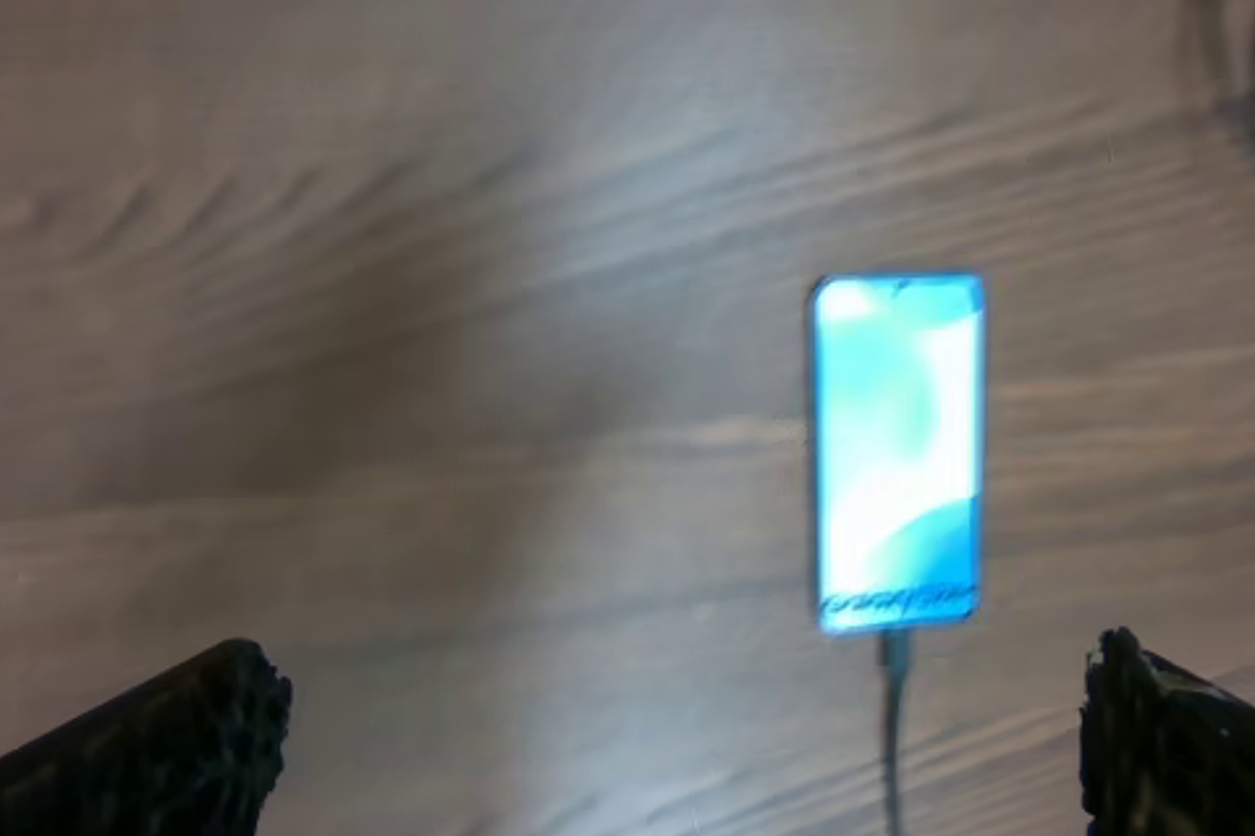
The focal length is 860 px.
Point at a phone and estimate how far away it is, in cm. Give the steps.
Pixel: (894, 321)
Edges: (897, 273), (897, 627)
Apparent size = 627 − 273 = 354 px
Physical size ≈ 15.9 cm
Depth = focal length × physical size ÷ apparent size = 860 × 15.9 ÷ 354 = 38.6 cm
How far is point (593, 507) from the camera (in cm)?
36.4
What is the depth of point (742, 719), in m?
0.389
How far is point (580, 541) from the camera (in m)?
0.365
